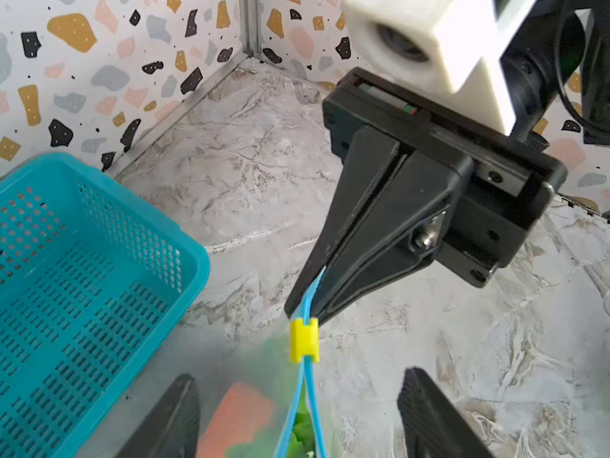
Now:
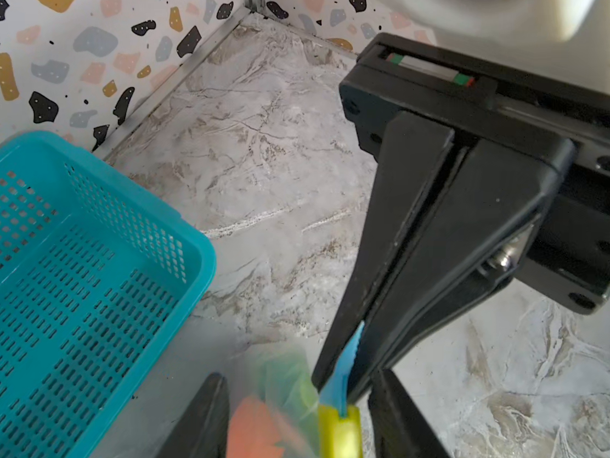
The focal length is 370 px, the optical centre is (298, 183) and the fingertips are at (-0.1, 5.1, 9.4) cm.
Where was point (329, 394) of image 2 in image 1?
[297, 313]
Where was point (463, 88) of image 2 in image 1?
[408, 114]
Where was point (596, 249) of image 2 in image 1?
[486, 236]
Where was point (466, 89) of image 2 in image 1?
[410, 116]
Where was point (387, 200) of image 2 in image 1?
[349, 185]
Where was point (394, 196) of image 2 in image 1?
[354, 183]
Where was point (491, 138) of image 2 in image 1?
[422, 150]
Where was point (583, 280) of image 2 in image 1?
[478, 260]
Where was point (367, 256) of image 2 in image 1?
[332, 223]
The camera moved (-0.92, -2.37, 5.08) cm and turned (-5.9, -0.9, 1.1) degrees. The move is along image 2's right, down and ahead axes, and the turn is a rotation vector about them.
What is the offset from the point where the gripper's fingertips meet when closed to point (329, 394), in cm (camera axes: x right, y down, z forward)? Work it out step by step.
Match in image 1: (297, 313)
Lens distortion: small
With the camera's turn undone = (297, 313) rotated by (5.9, 0.9, -1.1) degrees = (305, 272)
Parallax in y = 272 - 394 = -122 px
Pixels from centre = 272 - 183 = 89 px
Depth = (focal length · move down - pixels from centre · move ahead) / parallax = (370 · (-2.37) - 89 · 5.08) / (-122) = (-876.9 - 452.12) / (-122) = -1329.02 / (-122) = 10.9 cm
Right of the camera ≈ 0.9 cm
Down from the camera ≈ 5.8 cm
From the fingertips = (right, down, depth) - fingertips = (0.9, 5.8, 10.9) - (-0.1, 5.1, 9.4) = (1.0, 0.7, 1.5) cm
Between the fingers? maybe
